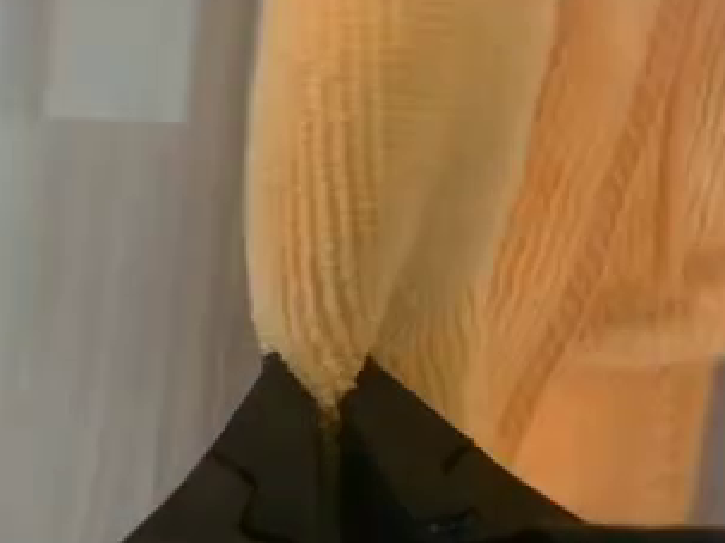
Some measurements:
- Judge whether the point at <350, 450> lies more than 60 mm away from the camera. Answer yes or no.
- Yes
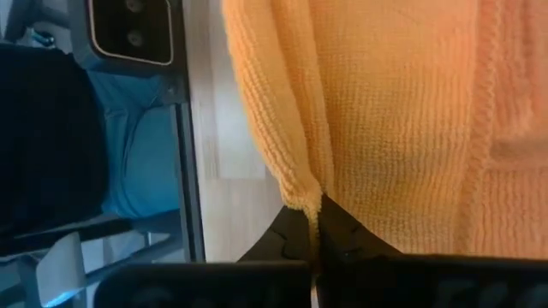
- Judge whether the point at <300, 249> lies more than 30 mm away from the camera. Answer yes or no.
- Yes
